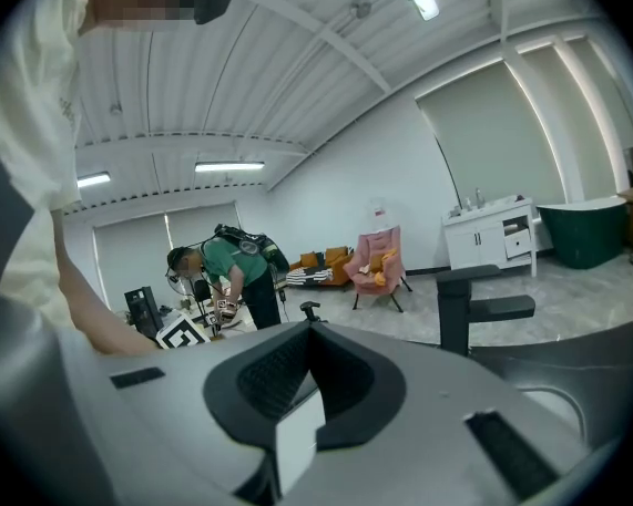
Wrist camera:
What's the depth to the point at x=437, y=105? ~1.56 m.
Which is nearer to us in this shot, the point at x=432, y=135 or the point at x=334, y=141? The point at x=432, y=135.
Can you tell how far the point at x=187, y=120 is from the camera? ~1.39 m.
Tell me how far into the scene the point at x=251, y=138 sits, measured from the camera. ~2.32 m.
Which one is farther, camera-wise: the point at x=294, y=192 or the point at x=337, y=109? The point at x=294, y=192.
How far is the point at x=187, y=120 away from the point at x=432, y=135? ~3.42 m.
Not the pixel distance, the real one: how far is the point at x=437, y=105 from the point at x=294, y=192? ~3.46 m.
